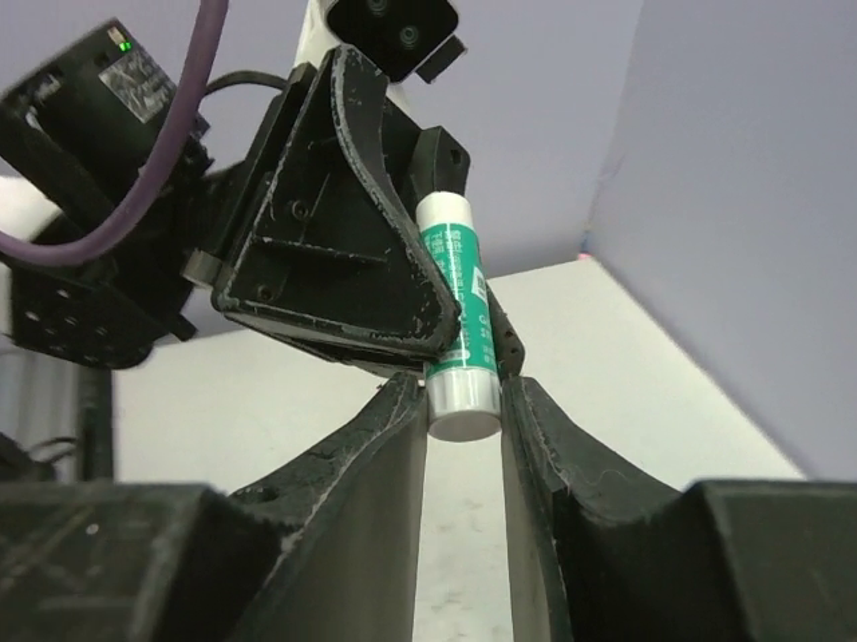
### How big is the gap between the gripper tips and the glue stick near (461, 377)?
Approximately 0.7 centimeters.

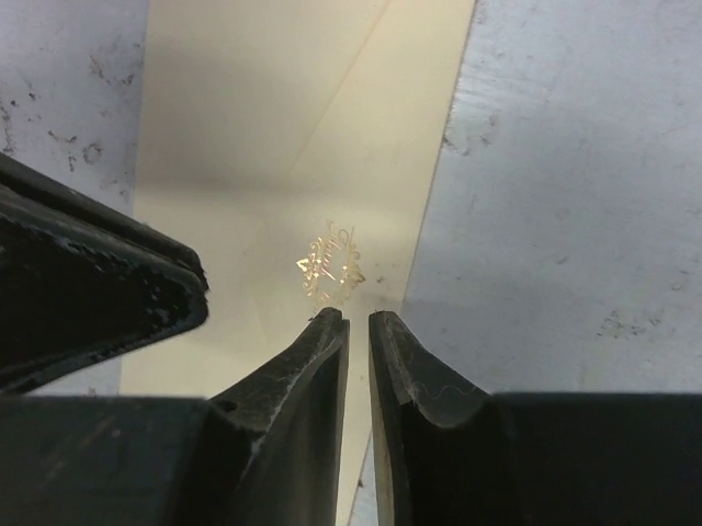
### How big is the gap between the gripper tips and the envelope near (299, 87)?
Approximately 8.2 centimeters.

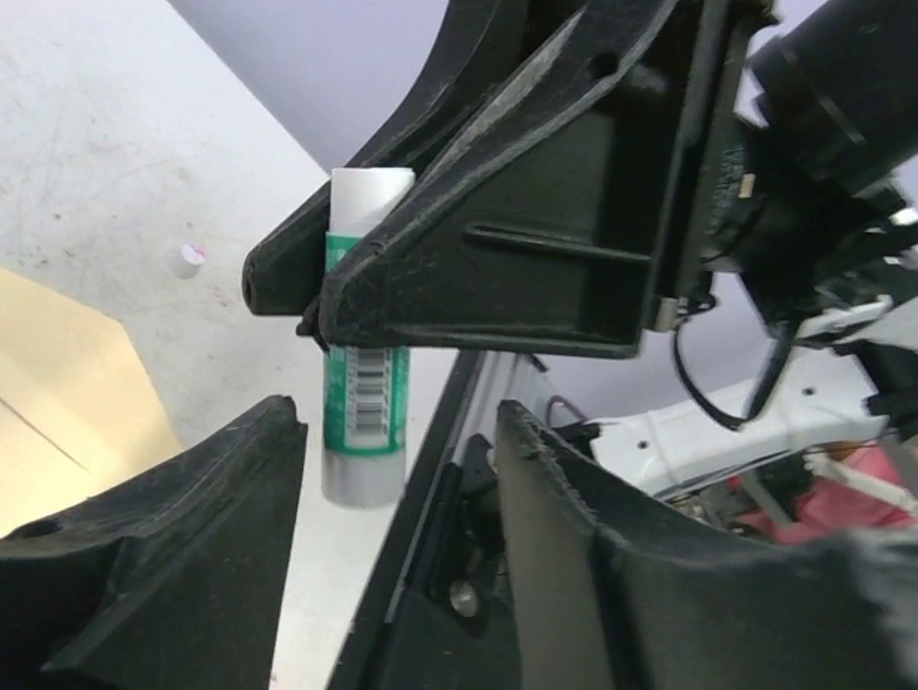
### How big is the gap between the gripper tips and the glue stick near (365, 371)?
Approximately 1.6 centimeters.

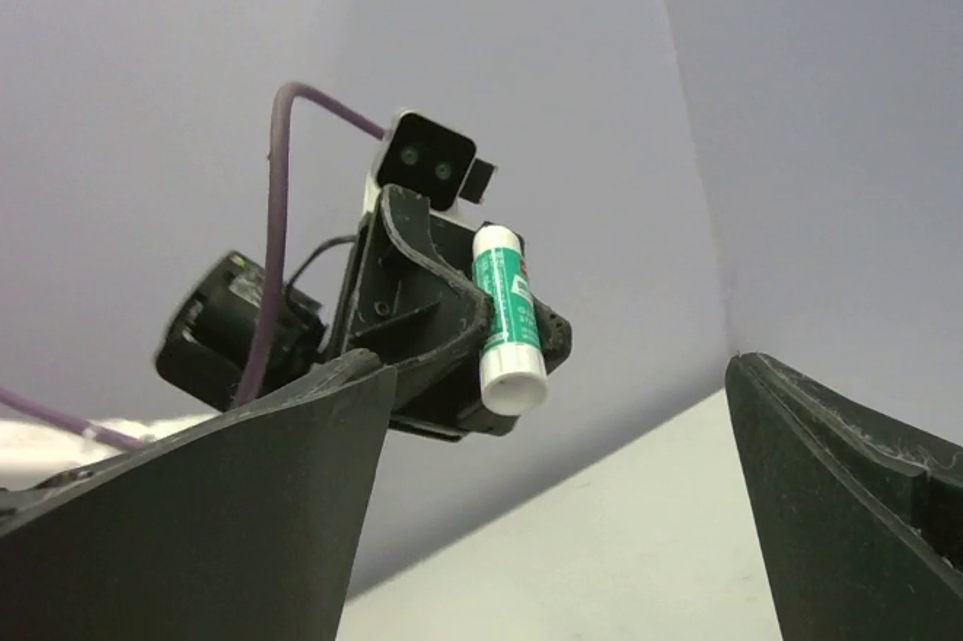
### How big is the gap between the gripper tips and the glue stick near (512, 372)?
Approximately 3.5 centimeters.

